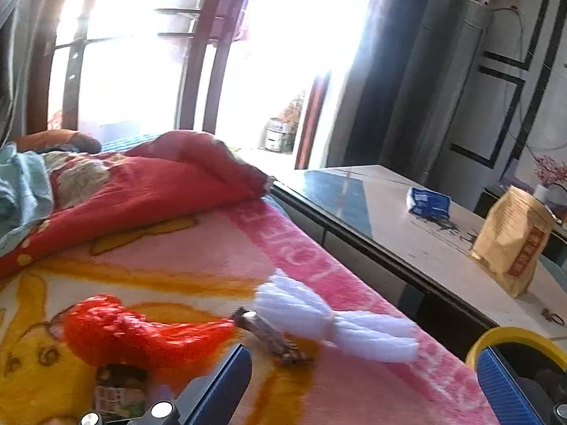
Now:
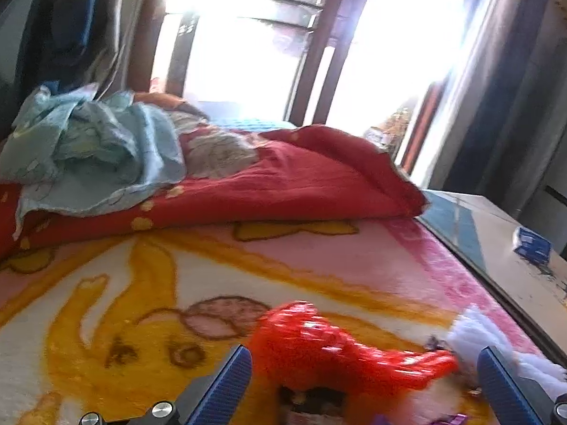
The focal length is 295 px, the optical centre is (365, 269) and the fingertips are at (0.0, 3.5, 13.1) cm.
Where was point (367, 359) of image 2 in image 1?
[142, 334]
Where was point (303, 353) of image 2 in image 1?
[89, 333]
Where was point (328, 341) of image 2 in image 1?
[107, 322]
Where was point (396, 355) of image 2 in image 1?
[172, 328]
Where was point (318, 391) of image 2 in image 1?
[117, 368]
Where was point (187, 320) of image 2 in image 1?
[50, 328]
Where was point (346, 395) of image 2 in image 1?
[146, 370]
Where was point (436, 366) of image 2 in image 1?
[205, 332]
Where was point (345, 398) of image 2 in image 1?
[148, 373]
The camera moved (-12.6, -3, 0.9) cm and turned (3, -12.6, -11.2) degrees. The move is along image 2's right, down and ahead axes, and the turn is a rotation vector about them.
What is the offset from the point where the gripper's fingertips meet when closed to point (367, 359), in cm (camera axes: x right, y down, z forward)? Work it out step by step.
Same point in image 1: (142, 334)
Lens distortion: too large to triangulate
Depth ≈ 17.9 cm
Right of the camera = (x − centre x) × depth / focal length = (367 − 365) × 17.9 / 295 = 0.1 cm
Down from the camera = (y − centre y) × depth / focal length = (359 − 269) × 17.9 / 295 = 5.5 cm
Offset = (right, down, depth) − fingertips = (0.1, 5.5, 17.9) − (0.0, 3.5, 13.1) = (0.1, 2.0, 4.8) cm
Between the fingers? no
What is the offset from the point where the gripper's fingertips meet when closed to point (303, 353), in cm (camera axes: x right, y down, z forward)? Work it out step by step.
Same point in image 1: (89, 333)
Lens distortion: too large to triangulate
Depth ≈ 15.6 cm
Right of the camera ≈ -3.4 cm
Down from the camera ≈ 4.6 cm
Offset = (right, down, depth) − fingertips = (-3.4, 4.6, 15.6) − (0.0, 3.5, 13.1) = (-3.4, 1.1, 2.5) cm
Between the fingers? no
